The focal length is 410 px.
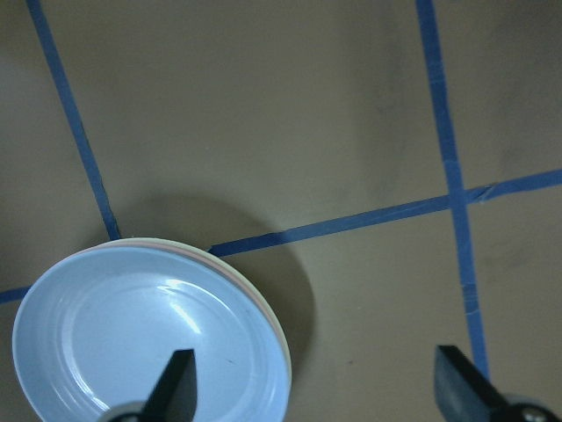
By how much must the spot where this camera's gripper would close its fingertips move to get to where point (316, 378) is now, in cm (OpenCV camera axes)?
(1.5, 7.3, 16.0)

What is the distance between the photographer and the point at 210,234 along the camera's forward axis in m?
0.299

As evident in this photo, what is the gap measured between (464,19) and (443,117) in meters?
0.058

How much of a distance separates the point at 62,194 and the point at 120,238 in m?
0.054

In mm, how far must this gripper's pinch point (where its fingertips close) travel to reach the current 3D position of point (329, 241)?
136

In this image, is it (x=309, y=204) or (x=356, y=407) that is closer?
(x=309, y=204)

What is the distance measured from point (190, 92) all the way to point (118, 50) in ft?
0.183

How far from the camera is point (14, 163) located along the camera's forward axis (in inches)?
11.99

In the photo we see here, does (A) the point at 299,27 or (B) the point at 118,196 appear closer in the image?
(A) the point at 299,27

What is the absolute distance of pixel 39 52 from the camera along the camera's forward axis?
0.281 metres

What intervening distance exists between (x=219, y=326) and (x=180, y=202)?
0.099m

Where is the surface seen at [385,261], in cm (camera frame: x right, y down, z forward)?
(7.3, 3.6, 28.8)

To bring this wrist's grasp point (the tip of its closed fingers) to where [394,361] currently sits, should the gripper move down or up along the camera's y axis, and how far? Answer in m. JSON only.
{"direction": "down", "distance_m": 0.056}

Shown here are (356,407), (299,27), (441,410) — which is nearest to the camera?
(441,410)

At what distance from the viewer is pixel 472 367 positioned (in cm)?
12.7

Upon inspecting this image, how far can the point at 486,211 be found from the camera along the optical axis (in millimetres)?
271

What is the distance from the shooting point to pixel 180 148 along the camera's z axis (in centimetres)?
28.6

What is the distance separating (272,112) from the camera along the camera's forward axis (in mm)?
272

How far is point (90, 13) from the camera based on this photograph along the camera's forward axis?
0.270 m

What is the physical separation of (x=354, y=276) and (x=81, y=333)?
0.722 ft

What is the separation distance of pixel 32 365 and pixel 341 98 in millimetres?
300

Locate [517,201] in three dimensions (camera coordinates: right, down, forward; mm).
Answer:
(154, -6, 267)

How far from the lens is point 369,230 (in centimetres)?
28.4

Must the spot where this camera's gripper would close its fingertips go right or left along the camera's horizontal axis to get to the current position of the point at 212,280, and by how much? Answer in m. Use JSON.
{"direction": "left", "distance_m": 0.061}

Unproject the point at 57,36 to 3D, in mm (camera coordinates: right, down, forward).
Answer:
(-153, -119, 276)

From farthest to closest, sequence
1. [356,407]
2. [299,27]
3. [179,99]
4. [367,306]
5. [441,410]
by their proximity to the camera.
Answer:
[356,407]
[367,306]
[179,99]
[299,27]
[441,410]

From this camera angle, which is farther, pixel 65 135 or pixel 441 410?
pixel 65 135
